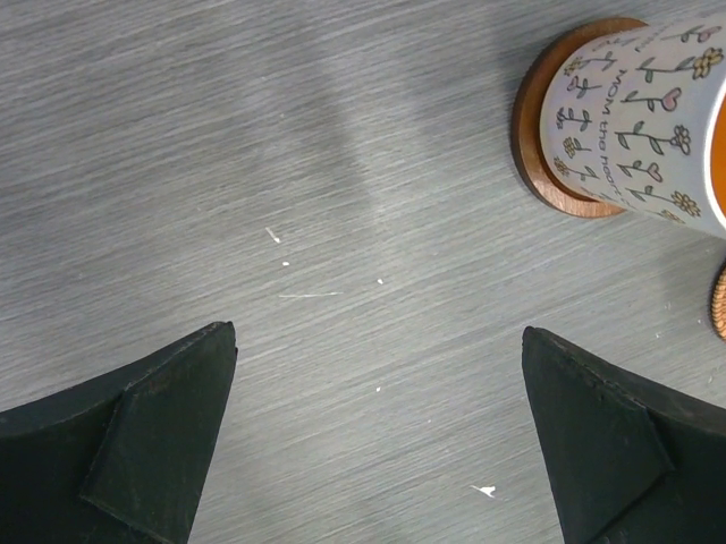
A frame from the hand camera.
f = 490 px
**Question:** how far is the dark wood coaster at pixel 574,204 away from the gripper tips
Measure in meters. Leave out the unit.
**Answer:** 0.190

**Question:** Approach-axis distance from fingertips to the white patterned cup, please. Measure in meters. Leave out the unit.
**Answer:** 0.062

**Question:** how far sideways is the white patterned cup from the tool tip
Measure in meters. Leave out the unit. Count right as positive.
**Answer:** 0.108

